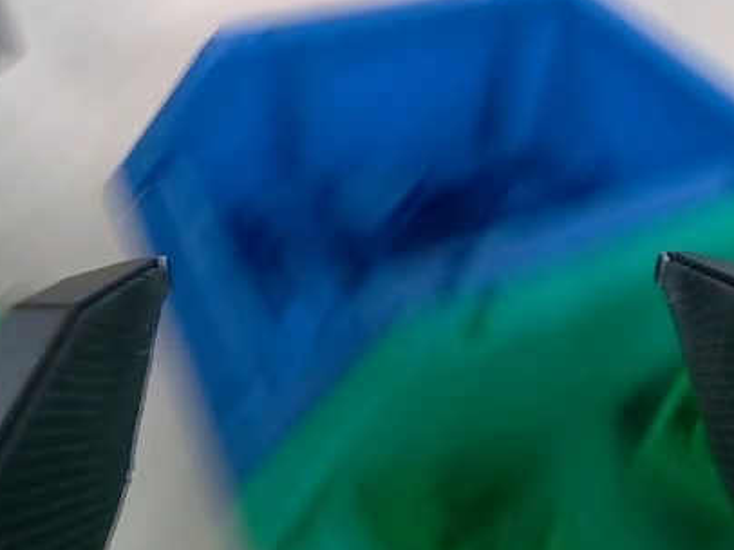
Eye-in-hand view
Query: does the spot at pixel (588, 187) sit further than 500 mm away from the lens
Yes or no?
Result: No.
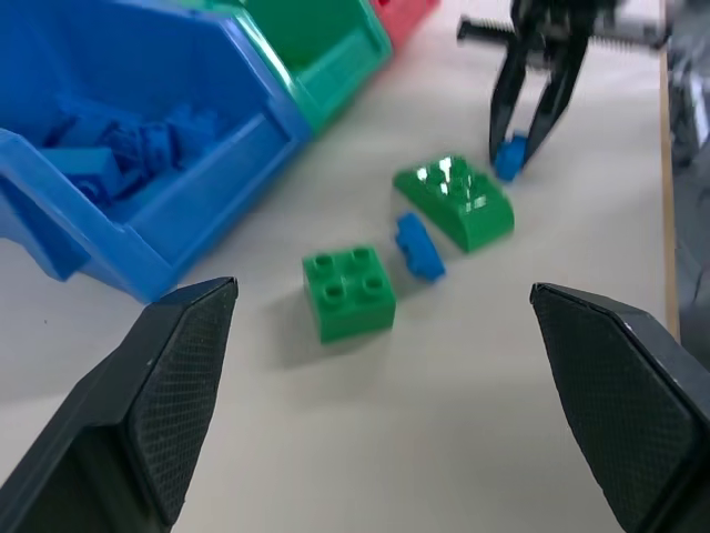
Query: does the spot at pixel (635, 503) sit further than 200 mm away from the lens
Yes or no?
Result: No.
